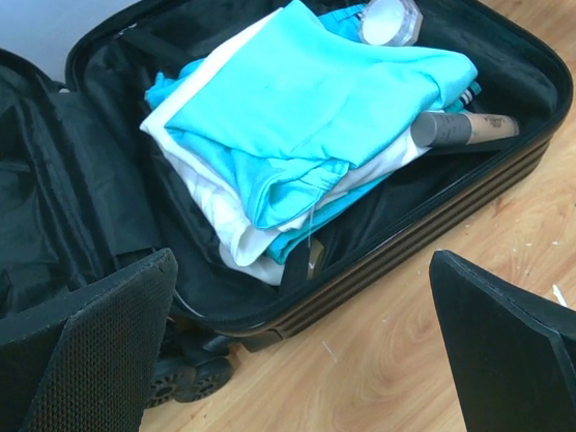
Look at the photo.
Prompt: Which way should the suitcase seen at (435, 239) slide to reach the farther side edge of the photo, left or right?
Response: left

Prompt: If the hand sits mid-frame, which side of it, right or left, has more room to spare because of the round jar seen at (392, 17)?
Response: left

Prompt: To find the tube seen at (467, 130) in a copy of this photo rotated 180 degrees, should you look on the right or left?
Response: left

